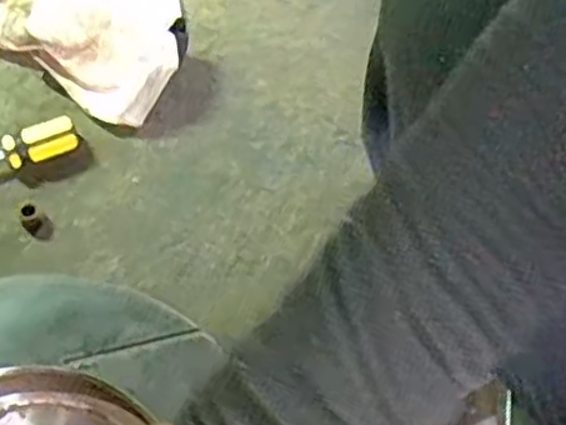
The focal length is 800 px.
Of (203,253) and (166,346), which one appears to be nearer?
(166,346)

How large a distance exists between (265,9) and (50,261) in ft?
0.73

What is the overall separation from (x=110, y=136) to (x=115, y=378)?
0.16 m

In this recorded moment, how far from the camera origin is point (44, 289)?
40.4cm

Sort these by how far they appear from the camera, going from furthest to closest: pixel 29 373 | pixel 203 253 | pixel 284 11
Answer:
1. pixel 284 11
2. pixel 203 253
3. pixel 29 373

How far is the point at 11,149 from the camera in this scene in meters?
0.47

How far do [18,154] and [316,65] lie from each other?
0.20m

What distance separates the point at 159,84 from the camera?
48.4 cm

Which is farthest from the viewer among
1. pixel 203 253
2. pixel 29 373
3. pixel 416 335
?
pixel 203 253

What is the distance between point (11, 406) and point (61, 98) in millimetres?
195

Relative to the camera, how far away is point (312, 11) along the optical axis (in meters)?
0.55

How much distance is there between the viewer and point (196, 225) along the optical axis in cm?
47.2

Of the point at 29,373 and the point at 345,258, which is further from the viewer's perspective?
the point at 29,373

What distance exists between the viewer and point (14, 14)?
49.5cm

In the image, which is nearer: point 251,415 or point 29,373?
point 251,415

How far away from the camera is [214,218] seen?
475 mm

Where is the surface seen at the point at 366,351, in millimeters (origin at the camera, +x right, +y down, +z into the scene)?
(24, 40, 229)

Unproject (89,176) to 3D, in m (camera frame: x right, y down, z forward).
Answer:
(-0.118, -0.022, 0.481)

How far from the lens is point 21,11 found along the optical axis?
49.4cm

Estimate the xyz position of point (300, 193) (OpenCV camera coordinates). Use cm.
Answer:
(1.1, -1.2, 49.1)

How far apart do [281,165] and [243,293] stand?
8.5 centimetres

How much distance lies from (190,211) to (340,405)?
263 millimetres

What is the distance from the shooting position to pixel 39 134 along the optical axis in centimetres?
46.9
